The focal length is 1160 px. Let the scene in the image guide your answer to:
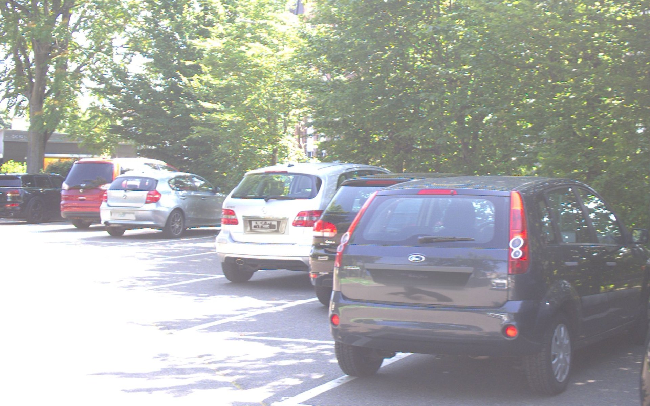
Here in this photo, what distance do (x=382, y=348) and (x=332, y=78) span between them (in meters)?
14.5

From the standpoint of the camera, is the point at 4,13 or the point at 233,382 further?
the point at 4,13

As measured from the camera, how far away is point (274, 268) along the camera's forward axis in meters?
14.9

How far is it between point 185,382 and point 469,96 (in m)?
8.25

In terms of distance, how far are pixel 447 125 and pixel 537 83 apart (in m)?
2.54

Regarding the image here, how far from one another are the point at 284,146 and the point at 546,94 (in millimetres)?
10871

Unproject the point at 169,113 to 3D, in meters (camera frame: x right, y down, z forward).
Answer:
(-4.63, -2.56, 35.04)

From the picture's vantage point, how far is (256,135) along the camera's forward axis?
25.8 metres

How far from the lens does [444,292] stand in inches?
300

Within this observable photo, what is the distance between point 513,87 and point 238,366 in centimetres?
702

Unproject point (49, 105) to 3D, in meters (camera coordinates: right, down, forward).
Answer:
(-9.20, -3.13, 39.09)

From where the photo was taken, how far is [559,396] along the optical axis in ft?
25.1

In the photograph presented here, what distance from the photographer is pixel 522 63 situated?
14844 millimetres

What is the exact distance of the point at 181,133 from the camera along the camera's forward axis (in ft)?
117

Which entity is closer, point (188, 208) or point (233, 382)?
point (233, 382)

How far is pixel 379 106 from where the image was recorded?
59.3 ft

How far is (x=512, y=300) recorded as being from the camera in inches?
293

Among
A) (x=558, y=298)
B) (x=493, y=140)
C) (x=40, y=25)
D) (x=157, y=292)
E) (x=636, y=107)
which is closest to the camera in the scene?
(x=558, y=298)

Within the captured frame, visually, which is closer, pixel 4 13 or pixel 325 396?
pixel 325 396

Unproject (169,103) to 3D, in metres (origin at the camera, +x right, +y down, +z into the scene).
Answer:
(-4.96, -3.07, 37.50)

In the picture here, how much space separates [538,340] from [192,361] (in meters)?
3.18

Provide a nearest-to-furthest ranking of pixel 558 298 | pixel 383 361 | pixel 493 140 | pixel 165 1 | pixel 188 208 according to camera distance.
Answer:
pixel 558 298, pixel 383 361, pixel 493 140, pixel 188 208, pixel 165 1

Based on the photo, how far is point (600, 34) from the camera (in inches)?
476
